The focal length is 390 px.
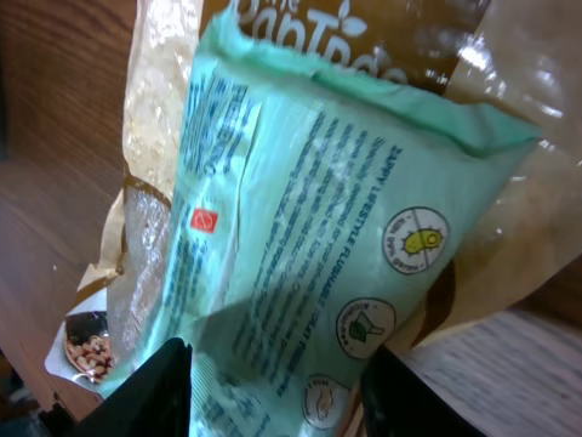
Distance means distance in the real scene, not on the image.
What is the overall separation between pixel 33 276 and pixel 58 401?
141 mm

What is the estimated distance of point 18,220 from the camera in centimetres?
31.1

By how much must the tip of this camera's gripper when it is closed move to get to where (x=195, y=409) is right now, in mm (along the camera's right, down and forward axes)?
(-25, 18, 11)

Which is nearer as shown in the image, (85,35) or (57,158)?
(85,35)

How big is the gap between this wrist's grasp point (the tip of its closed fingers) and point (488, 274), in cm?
5.5

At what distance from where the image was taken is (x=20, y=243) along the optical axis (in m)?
0.32

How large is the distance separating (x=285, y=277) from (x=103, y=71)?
0.504 ft

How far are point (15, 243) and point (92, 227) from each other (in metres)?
0.16

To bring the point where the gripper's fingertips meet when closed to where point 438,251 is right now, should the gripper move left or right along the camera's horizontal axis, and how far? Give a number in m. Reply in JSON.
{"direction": "right", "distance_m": 0.030}

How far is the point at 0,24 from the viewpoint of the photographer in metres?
0.24

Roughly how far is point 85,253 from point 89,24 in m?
0.14

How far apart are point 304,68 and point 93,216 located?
0.600 ft

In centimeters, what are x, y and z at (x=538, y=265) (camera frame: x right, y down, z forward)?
(5.8, 1.1, 9.3)

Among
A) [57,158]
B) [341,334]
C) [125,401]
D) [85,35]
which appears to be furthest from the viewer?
[57,158]

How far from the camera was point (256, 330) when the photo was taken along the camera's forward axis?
9.4 centimetres

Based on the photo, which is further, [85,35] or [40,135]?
[40,135]

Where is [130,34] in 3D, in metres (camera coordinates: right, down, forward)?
(-0.068, -0.078, 0.165)

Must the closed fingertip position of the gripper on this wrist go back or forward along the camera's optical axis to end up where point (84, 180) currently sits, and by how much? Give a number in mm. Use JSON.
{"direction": "forward", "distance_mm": 129}

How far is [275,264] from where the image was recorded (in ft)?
0.29

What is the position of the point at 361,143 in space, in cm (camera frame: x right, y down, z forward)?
(1.4, -1.5, 7.9)

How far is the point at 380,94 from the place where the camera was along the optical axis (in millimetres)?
88

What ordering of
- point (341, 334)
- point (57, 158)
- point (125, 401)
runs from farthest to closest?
point (57, 158), point (341, 334), point (125, 401)

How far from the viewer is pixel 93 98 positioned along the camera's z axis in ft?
0.64

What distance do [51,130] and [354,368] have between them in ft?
0.76

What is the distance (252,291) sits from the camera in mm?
93

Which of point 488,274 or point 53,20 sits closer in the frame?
point 488,274

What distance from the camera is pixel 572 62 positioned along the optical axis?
80 millimetres
